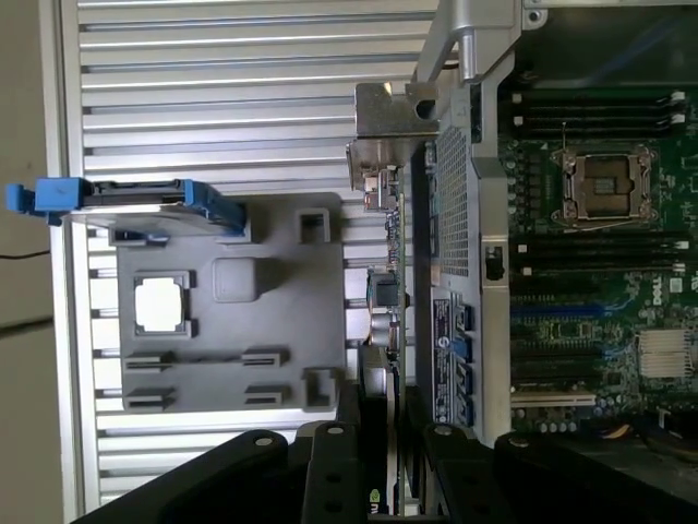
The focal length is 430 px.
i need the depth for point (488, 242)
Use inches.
around 10 in
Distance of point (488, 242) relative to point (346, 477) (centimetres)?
around 19 cm
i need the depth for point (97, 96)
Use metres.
around 0.42 m
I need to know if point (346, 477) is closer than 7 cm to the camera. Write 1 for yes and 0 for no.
0
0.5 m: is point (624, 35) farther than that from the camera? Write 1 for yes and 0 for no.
0
